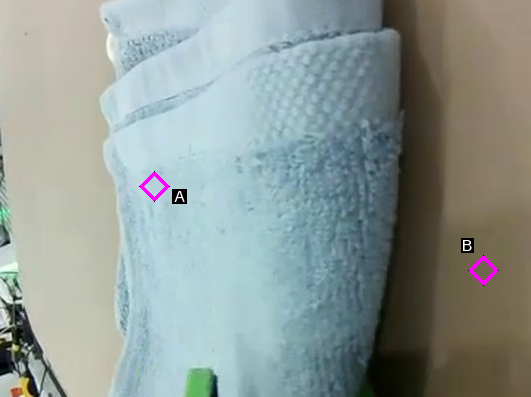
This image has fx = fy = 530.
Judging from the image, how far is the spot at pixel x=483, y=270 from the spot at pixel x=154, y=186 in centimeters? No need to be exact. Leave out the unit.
12
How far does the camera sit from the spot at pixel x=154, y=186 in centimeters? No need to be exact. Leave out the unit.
19
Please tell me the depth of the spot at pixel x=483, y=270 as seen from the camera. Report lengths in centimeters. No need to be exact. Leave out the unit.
11
